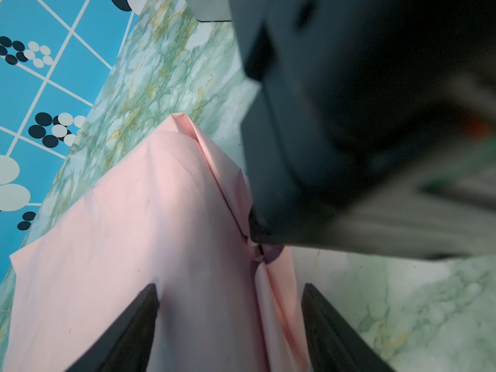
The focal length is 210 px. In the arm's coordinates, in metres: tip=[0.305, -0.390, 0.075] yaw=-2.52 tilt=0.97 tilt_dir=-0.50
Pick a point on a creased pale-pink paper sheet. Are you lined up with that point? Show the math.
Creased pale-pink paper sheet: at (127, 225)
Where the gripper would land if it went straight down: (275, 280)
Error right in the picture ≈ -0.075 m
Error up in the picture ≈ 0.033 m
Picture right, in the arm's axes = (cos(yaw), sin(yaw)) = (cos(-2.52), sin(-2.52)) = (-0.813, -0.582)
Picture up, in the arm's axes = (-sin(yaw), cos(yaw)) = (0.582, -0.813)
Move = error right · picture right + error up · picture up = -0.075 · (-0.813, -0.582) + 0.033 · (0.582, -0.813) = (0.080, 0.017) m
Target = tip + move = (0.305, -0.390) + (0.080, 0.017) = (0.385, -0.373) m
Length of the move = √(0.080² + 0.017²) = 0.082 m
Lined up (within 0.02 m)? 0.082 ≥ 0.02, so no
